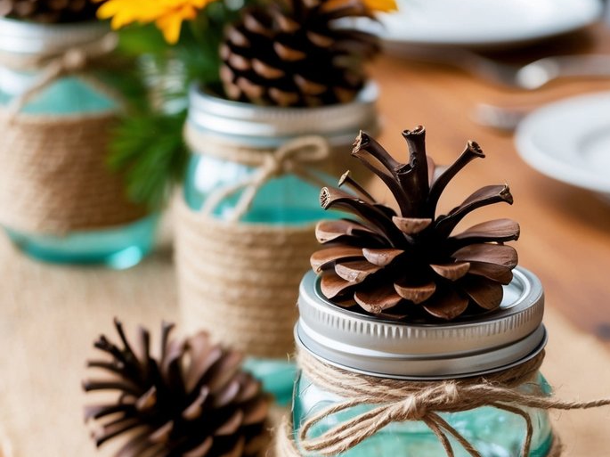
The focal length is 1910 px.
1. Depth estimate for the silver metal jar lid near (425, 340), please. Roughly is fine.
21 inches
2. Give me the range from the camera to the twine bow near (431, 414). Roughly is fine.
22 inches
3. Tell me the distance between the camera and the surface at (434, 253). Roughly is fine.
22 inches
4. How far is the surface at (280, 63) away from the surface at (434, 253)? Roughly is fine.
7 inches
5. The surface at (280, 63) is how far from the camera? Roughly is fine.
28 inches
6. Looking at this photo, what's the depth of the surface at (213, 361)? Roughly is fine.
27 inches
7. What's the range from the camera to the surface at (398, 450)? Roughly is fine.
25 inches
